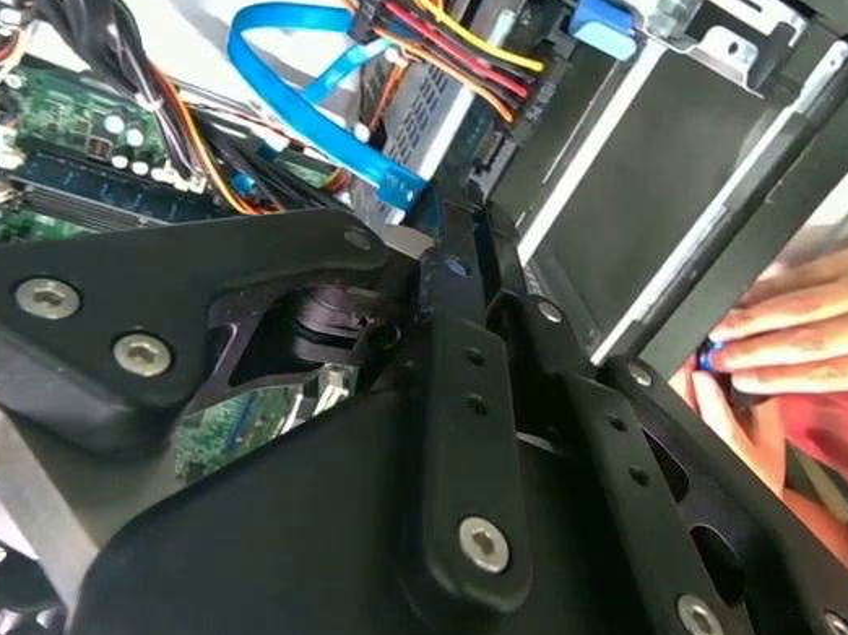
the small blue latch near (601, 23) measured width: 17 mm
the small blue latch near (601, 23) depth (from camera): 158 mm
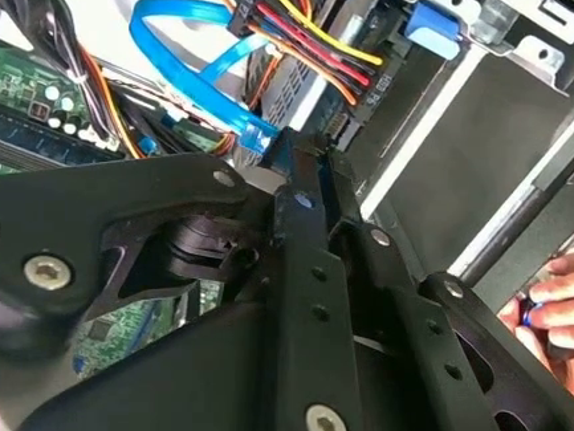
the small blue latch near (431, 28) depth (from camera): 159 mm
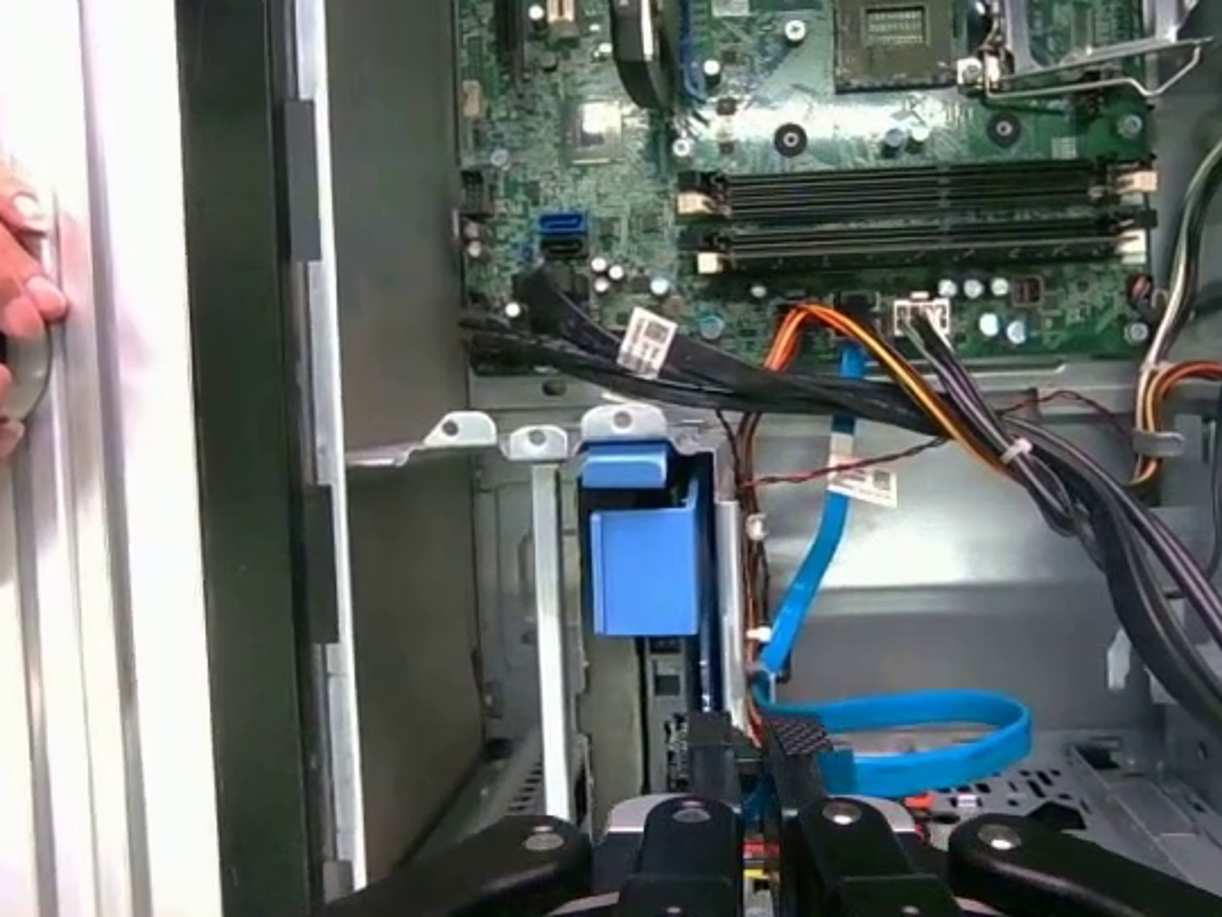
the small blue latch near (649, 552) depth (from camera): 185 mm
